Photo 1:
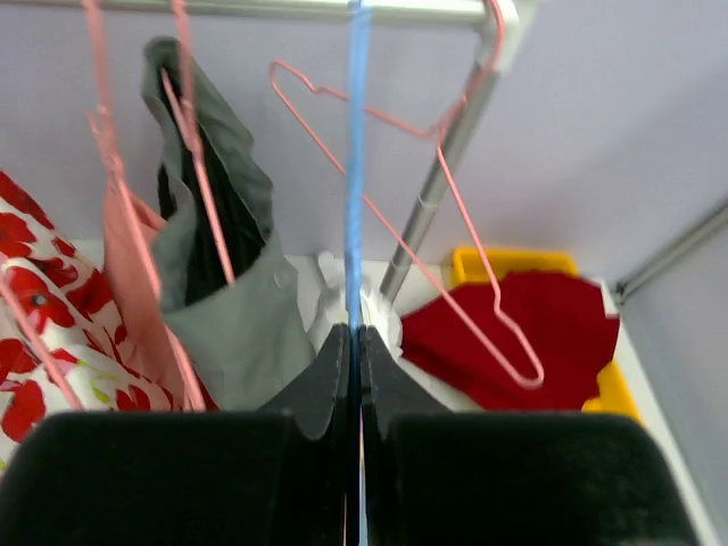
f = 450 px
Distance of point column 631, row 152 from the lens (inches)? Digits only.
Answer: 25.3
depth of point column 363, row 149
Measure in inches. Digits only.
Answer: 23.5
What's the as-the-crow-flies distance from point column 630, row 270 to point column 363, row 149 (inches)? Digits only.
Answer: 26.0
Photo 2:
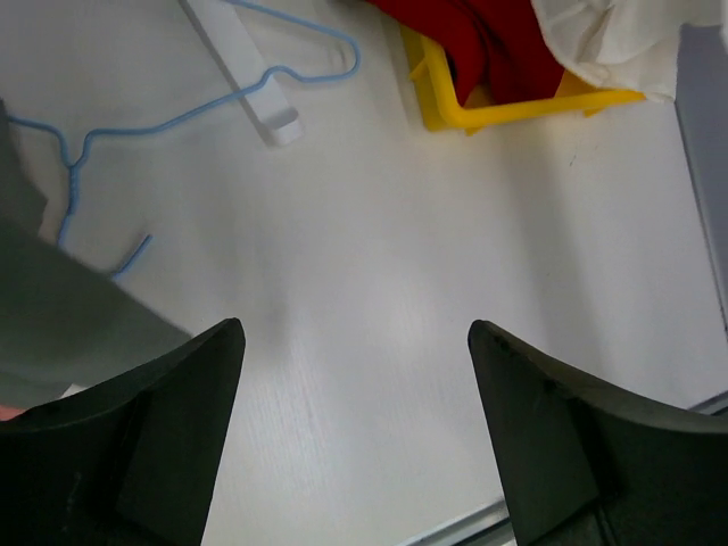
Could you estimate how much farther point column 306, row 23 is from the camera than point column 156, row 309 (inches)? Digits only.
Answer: 2.1
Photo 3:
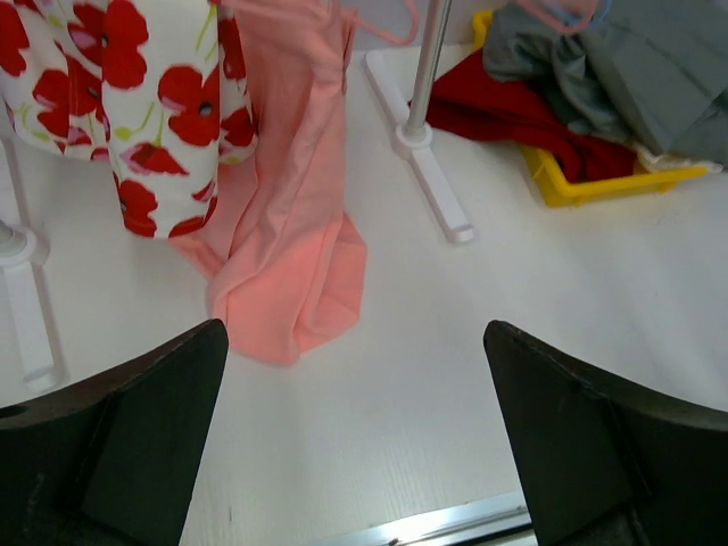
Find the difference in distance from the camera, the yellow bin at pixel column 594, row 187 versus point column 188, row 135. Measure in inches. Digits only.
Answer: 10.6
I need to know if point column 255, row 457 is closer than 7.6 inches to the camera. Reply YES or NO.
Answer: NO.
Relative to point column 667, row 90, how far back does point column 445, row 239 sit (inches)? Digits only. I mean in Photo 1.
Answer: 8.6
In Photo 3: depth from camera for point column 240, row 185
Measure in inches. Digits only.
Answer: 19.4
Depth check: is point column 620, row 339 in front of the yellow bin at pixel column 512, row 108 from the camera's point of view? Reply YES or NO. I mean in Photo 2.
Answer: NO.
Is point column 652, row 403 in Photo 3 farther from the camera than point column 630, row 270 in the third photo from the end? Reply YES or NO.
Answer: NO.
